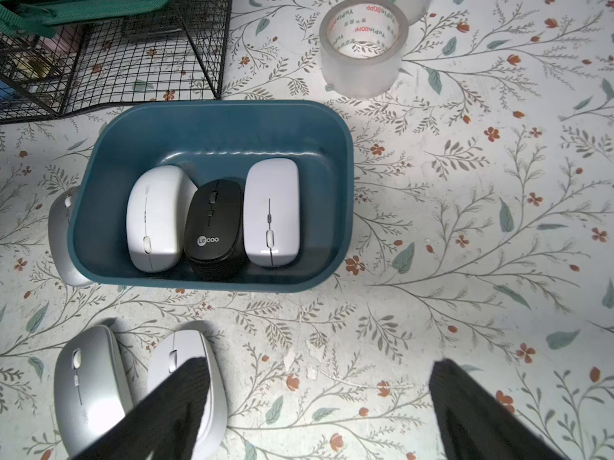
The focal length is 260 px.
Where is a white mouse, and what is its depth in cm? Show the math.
Position in the image: (162, 190)
Opposite edges: (126, 211), (184, 224)
Size in pixels = √((184 - 126)² + (224 - 211)²) = 59 px
Real size ≈ 5.9 cm
Distance from the camera = focal length · real size / size in pixels = 260 · 5.9 / 59 = 26.0 cm
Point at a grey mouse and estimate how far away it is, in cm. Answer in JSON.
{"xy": [93, 401], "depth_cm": 22.0}
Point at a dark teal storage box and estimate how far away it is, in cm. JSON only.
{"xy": [211, 138], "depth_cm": 28.6}
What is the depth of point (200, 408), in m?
0.088
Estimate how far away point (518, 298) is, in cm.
24.0
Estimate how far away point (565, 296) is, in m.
0.237
